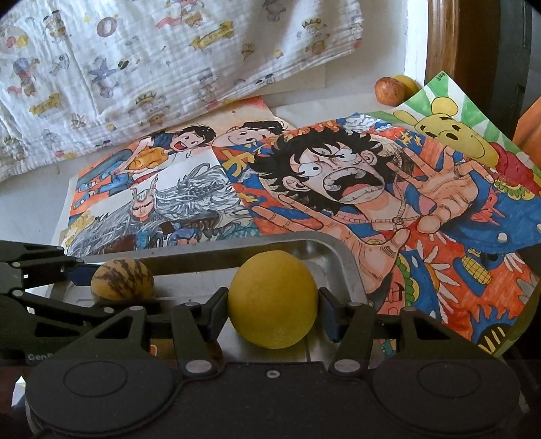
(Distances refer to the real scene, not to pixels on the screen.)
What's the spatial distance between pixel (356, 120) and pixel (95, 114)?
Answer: 444 mm
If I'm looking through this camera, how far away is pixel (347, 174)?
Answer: 284 mm
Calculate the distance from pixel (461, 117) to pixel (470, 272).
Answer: 379 mm
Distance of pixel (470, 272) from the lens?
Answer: 171 mm
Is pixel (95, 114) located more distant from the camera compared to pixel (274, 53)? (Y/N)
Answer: N
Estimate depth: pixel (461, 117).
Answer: 357 mm
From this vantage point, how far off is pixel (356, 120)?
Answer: 384 mm
